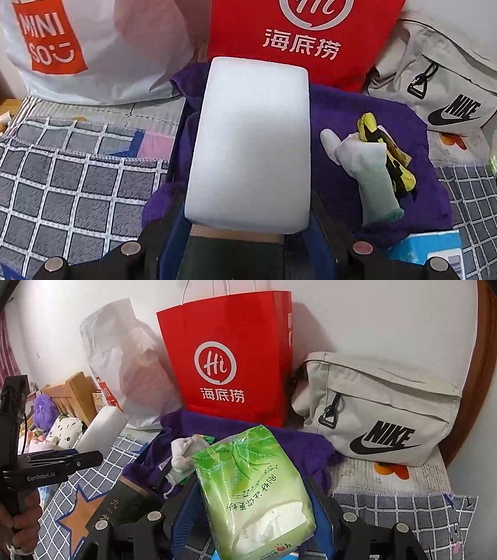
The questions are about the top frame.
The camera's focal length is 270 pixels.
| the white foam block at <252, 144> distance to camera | 11.2 centimetres |
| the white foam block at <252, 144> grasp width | 4.9 centimetres |
